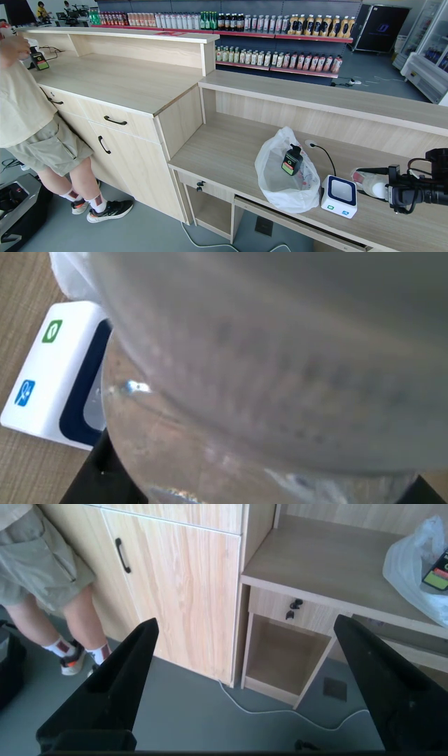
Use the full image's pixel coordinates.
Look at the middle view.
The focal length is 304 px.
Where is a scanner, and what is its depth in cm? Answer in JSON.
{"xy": [46, 385], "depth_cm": 22.1}
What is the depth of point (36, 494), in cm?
24.6
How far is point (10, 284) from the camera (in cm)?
23.0
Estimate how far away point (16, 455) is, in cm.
23.6
